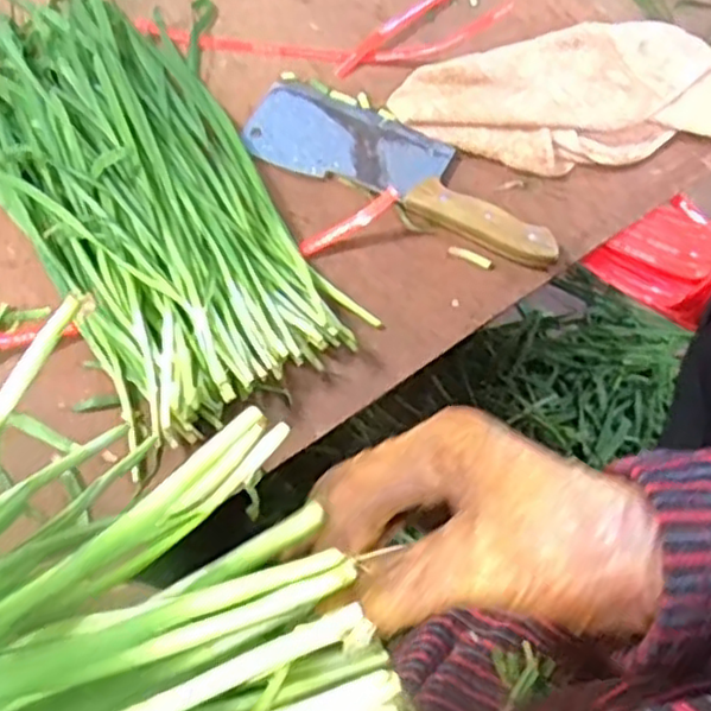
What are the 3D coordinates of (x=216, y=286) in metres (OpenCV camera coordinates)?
(-0.096, -0.048, 0.557)

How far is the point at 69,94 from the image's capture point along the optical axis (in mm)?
612

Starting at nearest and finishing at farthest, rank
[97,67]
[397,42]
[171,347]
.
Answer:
1. [171,347]
2. [97,67]
3. [397,42]

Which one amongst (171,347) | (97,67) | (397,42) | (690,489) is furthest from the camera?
(397,42)

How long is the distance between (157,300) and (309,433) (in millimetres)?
139

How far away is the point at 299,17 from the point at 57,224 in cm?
32.0

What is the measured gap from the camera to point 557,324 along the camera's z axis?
0.95m

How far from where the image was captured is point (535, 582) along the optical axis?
0.26 m

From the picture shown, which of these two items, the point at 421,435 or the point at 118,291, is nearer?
the point at 421,435

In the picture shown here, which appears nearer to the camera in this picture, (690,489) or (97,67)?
(690,489)

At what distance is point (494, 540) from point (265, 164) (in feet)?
1.52

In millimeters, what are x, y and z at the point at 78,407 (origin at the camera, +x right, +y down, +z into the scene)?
(-186, 35, 546)

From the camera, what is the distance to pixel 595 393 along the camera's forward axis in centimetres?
85.8

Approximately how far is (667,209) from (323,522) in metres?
0.50

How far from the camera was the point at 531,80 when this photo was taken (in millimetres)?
646

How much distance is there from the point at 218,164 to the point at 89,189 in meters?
0.10

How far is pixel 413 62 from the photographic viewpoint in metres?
0.70

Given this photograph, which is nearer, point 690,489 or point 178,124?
point 690,489

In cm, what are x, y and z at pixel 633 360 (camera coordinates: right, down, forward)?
(32.1, 0.5, 92.7)

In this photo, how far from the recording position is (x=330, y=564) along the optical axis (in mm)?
252

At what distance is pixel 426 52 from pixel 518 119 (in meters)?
0.11

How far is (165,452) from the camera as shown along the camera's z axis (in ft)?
1.72

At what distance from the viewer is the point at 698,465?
0.936ft
